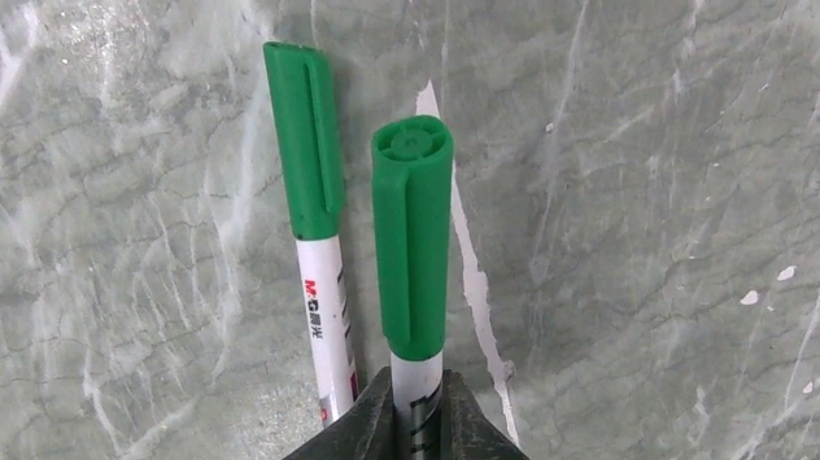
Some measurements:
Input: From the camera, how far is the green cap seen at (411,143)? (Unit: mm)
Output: 95
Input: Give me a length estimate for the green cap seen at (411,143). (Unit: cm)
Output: 5
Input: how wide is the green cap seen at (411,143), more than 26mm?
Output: no
